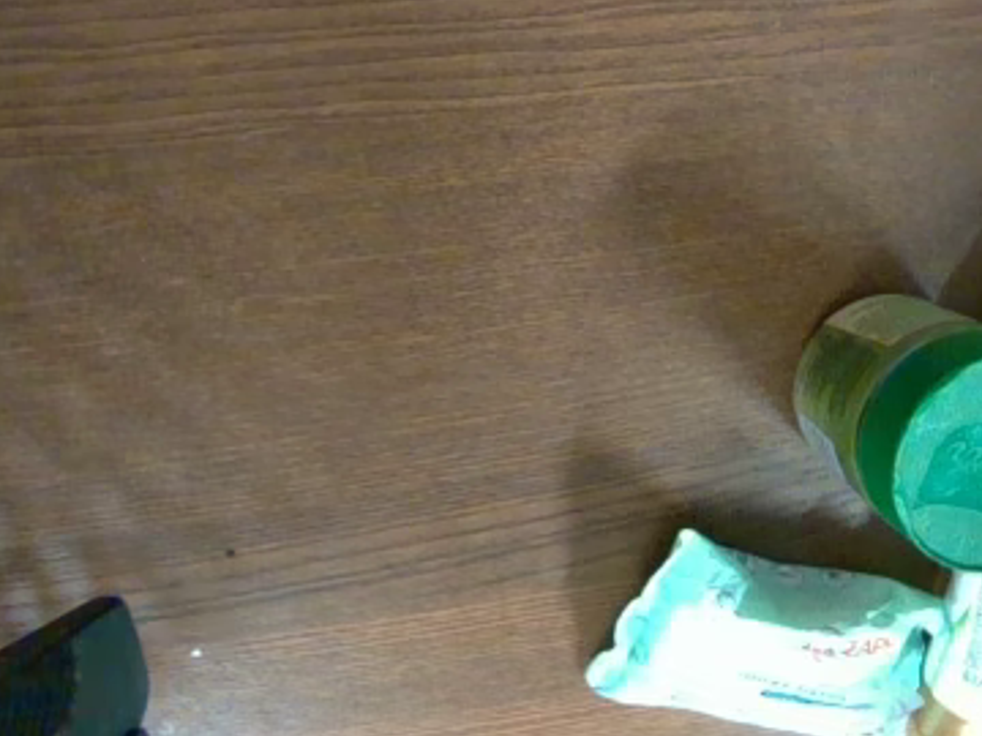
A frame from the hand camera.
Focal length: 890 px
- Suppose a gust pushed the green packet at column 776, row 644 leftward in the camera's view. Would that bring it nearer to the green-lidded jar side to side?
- No.
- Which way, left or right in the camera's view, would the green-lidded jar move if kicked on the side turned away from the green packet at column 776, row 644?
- Left.
